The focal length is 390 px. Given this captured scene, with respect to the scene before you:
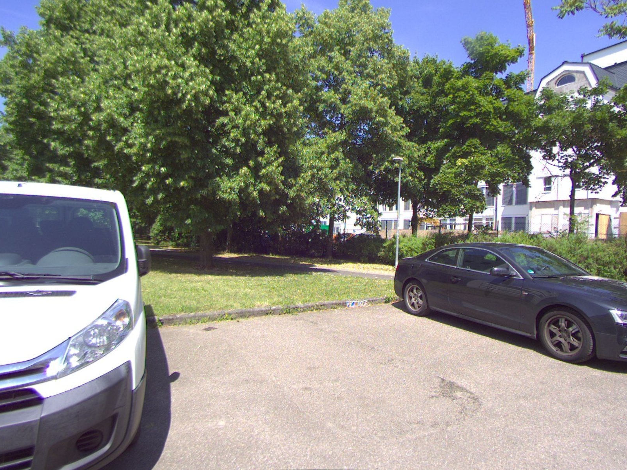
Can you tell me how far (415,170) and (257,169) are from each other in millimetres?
9131

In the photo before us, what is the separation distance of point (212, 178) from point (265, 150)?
5.81ft

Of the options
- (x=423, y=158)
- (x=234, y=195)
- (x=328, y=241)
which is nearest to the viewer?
(x=234, y=195)

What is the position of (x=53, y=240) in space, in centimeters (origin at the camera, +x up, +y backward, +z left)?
(-5, -381, 254)

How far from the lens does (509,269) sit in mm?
5447

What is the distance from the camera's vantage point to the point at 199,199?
13688 millimetres

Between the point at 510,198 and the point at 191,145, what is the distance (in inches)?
1961

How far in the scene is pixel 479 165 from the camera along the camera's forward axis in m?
15.7

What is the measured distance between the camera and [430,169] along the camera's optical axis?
744 inches

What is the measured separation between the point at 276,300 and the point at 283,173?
6231mm

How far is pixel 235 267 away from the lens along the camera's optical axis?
1466 centimetres

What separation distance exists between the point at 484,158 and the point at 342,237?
885 cm

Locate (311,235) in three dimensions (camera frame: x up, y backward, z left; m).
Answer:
(-0.06, -23.14, 0.13)

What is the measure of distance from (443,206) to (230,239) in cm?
1569

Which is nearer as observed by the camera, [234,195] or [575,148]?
[234,195]

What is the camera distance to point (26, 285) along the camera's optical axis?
2341mm

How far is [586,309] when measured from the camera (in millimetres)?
4446

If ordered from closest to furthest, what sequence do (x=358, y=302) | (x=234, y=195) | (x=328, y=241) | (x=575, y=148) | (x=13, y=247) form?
(x=13, y=247)
(x=358, y=302)
(x=234, y=195)
(x=575, y=148)
(x=328, y=241)

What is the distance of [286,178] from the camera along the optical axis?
12414 millimetres

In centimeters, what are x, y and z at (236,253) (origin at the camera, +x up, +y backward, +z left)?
(-99, -2177, 436)

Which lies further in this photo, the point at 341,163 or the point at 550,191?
the point at 550,191

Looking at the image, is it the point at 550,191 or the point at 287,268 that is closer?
the point at 287,268

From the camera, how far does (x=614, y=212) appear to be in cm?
4054
